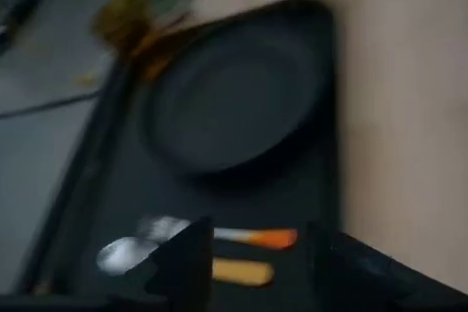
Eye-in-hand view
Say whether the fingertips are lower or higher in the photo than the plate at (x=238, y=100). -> lower
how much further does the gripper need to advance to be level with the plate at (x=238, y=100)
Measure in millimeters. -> 353 millimeters
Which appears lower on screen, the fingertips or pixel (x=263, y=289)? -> pixel (x=263, y=289)
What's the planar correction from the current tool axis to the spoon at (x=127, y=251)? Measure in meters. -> left: 0.140 meters, down: 0.160 meters
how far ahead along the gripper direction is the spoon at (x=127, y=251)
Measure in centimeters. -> 24.3 centimeters
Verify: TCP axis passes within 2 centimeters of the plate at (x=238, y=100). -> yes
